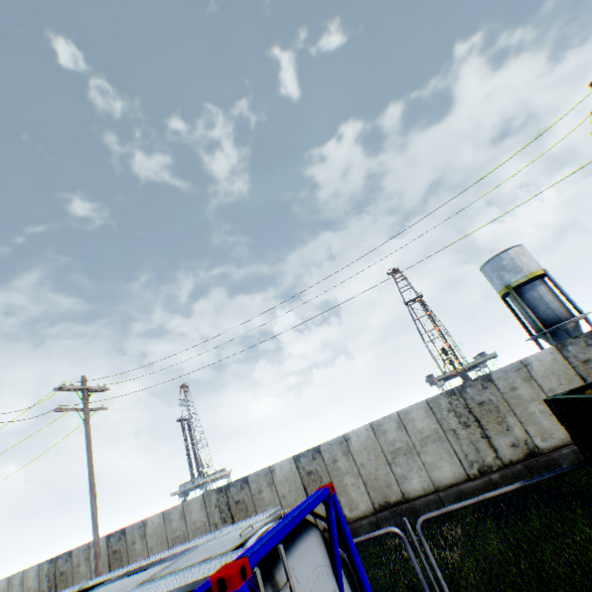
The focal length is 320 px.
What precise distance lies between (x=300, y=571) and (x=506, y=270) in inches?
1272

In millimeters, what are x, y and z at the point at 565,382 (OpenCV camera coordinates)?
(9404, 3043, 11381)

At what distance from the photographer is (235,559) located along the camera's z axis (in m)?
2.62

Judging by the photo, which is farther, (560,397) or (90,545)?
(90,545)

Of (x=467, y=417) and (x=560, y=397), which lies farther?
(x=467, y=417)

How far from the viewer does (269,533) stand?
10.3 ft

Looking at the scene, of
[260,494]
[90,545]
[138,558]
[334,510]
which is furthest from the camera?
[90,545]

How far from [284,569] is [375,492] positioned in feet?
36.6

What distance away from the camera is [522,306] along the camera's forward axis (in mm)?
28117

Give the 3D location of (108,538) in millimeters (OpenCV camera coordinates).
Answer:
(-9467, 12259, 15854)

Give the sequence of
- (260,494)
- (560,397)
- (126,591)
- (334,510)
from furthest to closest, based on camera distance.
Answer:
(260,494)
(334,510)
(560,397)
(126,591)

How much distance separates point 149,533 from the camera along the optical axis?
1516 cm

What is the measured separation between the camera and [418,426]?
1255 cm

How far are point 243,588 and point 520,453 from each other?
40.8 ft

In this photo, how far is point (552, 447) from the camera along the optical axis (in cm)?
1100

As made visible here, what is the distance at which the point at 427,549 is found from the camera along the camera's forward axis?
15.0 feet

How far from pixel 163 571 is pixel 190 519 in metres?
13.6

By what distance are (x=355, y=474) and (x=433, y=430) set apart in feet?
11.6

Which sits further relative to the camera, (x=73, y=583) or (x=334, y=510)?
(x=73, y=583)

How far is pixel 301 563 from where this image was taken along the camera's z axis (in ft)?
11.5

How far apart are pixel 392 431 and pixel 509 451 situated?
3.88m

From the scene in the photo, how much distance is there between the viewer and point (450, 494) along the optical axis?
1156cm

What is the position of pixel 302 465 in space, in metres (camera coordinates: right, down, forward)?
(0.25, 7.25, 13.64)
